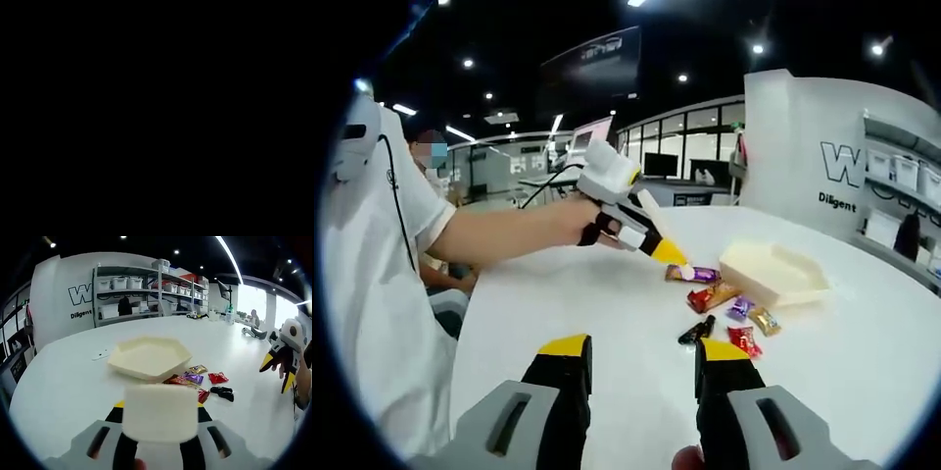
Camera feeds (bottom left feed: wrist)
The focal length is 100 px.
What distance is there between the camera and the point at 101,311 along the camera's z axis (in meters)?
1.739

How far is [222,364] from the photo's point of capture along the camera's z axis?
0.250 metres

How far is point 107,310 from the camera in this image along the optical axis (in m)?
1.727

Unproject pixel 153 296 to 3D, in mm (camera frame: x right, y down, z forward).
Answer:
(-125, -1617, 2661)

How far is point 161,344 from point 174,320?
660 millimetres

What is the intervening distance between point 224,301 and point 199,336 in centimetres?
489.5

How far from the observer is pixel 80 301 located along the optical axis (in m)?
1.611

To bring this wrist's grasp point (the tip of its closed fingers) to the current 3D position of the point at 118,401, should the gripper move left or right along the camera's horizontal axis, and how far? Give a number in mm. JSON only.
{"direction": "left", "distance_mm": 65}

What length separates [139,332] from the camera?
535 millimetres

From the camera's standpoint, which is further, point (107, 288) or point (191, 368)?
point (107, 288)

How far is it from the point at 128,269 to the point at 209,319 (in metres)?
2.018

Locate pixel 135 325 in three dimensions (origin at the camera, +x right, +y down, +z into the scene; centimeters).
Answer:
(-16.4, -20.3, 72.5)

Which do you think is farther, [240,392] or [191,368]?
[191,368]

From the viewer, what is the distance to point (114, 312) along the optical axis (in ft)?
6.044

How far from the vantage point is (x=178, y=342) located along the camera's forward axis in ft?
1.001

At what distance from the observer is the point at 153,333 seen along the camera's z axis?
505 mm

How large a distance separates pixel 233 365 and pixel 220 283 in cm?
195.2

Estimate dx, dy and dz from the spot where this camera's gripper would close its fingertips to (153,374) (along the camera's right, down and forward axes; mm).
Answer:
(-5, -14, 48)

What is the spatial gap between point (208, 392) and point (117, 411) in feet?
0.479

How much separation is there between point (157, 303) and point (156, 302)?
5.6 cm

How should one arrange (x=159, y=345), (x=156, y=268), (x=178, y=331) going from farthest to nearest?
(x=156, y=268) → (x=178, y=331) → (x=159, y=345)

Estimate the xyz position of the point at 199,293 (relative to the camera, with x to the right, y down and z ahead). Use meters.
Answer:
(1.605, -2.278, 3.274)

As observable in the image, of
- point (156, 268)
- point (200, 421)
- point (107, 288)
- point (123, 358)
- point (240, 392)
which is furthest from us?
point (156, 268)

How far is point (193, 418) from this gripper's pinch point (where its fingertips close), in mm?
73

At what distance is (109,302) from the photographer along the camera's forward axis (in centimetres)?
207.9

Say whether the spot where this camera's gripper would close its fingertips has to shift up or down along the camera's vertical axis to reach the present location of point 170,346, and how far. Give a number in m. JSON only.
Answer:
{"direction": "up", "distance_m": 0.070}

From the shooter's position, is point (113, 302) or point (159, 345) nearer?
point (159, 345)
